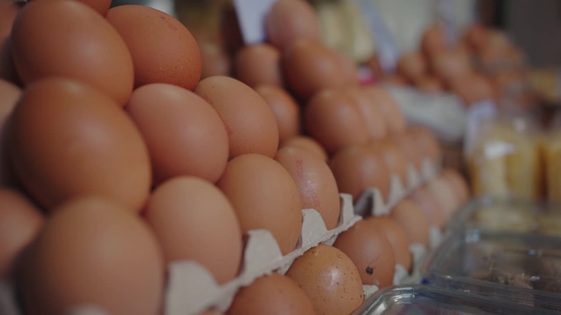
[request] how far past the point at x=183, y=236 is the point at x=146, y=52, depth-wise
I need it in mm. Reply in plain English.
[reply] 43 mm, approximately.
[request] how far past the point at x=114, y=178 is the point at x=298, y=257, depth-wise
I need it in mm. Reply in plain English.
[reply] 64 mm, approximately.
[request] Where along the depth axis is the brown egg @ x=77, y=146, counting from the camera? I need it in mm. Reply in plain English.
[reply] I'd say 206 mm.
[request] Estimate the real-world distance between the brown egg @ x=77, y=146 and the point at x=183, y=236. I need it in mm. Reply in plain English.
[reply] Around 52 mm, point to point.
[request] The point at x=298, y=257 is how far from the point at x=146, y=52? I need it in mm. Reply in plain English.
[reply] 122 mm
